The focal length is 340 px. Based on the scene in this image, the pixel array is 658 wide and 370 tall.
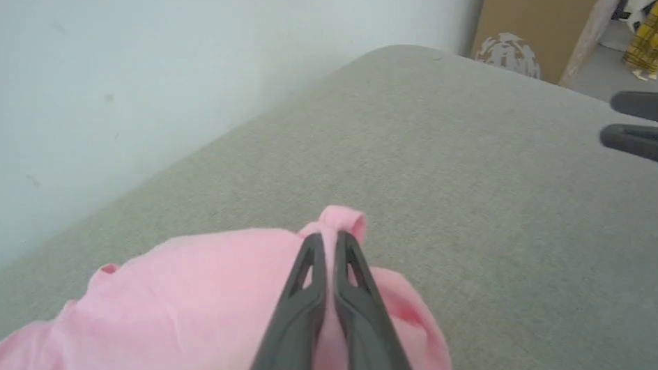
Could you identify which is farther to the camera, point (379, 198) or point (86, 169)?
point (86, 169)

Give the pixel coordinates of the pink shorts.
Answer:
[162,327]

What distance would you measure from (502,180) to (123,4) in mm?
445

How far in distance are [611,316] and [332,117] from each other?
306 millimetres

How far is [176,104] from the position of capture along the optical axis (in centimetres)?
49.8

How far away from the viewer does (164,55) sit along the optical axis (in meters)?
0.45

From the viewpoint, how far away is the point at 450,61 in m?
0.47

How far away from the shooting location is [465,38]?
3.403 feet

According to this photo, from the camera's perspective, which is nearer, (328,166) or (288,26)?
(328,166)

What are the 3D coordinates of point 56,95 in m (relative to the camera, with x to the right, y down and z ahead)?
(-0.307, -0.101, 0.391)

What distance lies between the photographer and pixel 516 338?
21.3 cm

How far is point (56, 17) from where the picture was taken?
35.6 cm

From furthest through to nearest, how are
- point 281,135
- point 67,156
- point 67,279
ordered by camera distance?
point 67,156, point 281,135, point 67,279

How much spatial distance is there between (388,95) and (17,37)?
0.39m

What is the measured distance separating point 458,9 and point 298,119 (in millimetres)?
769

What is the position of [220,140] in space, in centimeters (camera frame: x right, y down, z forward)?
(-12.2, -5.0, 39.6)

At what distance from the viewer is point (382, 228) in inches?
10.75

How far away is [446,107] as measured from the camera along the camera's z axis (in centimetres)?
38.8
